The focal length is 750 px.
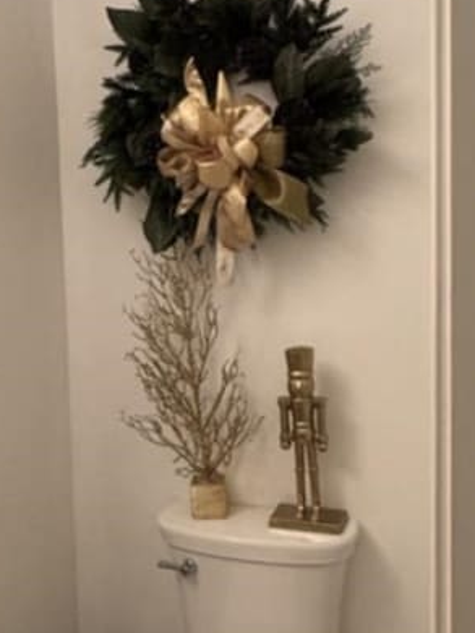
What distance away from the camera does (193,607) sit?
167 cm

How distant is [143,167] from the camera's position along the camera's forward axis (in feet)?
5.36

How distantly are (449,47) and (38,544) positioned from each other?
156cm

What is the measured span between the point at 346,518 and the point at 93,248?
867mm

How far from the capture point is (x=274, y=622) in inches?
63.4

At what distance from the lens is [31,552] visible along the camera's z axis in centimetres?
172

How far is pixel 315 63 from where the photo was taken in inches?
61.3

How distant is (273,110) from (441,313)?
115cm

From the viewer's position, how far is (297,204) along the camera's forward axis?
1.56 metres

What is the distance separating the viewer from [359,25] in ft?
5.30

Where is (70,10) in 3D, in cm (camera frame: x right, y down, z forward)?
(-41, -75, 178)

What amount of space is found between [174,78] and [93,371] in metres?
0.75

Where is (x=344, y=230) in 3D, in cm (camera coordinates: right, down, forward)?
(23, -19, 168)

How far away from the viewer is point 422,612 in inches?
68.3

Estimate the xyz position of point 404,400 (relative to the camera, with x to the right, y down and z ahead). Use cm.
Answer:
(35, 18, 168)

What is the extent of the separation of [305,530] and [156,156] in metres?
0.87

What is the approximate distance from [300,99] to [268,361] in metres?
0.59

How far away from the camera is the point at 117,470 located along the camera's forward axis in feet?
6.18
